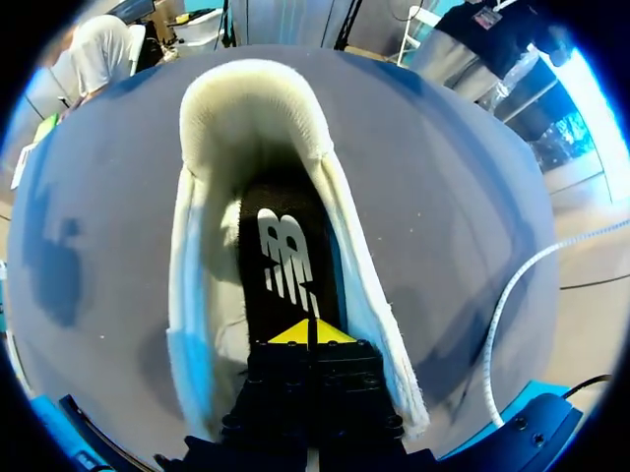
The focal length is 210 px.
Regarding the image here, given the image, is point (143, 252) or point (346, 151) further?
point (346, 151)

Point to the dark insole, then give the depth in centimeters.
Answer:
(285, 261), 10.7 centimeters

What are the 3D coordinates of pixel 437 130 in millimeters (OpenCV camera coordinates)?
(168, -150, 216)

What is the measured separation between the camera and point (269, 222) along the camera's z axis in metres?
0.105

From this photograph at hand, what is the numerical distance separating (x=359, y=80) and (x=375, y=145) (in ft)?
0.387

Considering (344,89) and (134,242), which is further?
(344,89)

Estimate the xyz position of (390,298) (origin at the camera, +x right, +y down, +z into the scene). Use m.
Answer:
(0.064, 0.048, 0.161)

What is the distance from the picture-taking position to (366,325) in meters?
0.076

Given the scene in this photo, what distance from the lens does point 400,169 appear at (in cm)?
18.8

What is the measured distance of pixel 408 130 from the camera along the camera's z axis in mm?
204

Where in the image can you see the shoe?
(197, 324)

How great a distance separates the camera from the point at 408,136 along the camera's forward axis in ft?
0.660

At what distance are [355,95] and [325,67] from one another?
0.069 m

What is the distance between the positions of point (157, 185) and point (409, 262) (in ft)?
0.784

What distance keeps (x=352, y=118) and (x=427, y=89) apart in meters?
0.196

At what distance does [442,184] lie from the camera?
19.6 cm

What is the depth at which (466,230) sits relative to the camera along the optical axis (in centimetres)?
19.1

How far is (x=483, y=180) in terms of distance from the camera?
217 mm

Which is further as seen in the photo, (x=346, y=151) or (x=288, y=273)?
(x=346, y=151)
